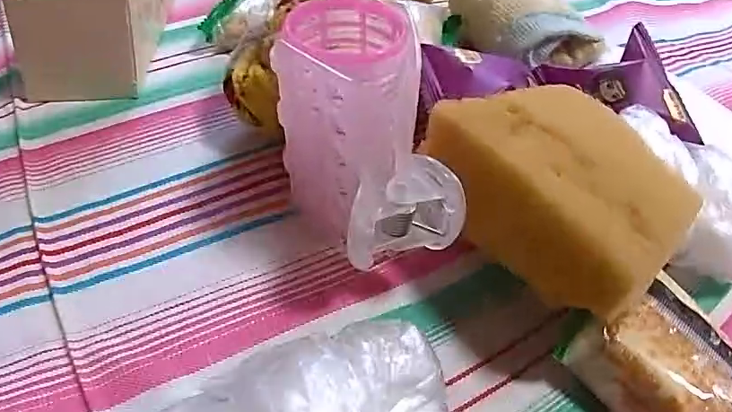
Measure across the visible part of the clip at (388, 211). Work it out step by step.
Actual size ~ 2.8 cm
Endpoints: (348, 222), (463, 191)
Size in the image = sqrt((463 - 348)**2 + (222 - 191)**2) = 119 px
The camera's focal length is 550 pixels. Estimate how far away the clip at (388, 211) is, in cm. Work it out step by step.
Distance = focal length * actual size / size in the image = 550 * 2.8 / 119 = 12.9 cm
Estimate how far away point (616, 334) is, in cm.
12.3
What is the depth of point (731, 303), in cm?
15.6
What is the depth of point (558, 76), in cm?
19.0
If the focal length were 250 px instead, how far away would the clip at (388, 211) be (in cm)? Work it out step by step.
Distance = focal length * actual size / size in the image = 250 * 2.8 / 119 = 5.9 cm
